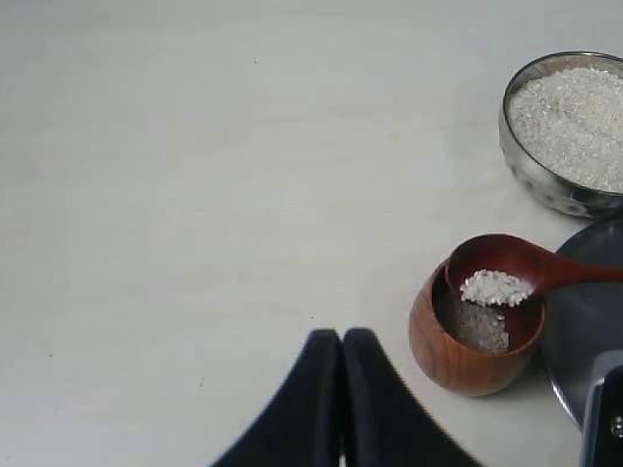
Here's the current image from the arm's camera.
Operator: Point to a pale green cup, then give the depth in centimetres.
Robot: Can't see any pale green cup.
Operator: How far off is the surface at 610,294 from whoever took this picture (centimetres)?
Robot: 40.3
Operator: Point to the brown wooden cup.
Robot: 466,364
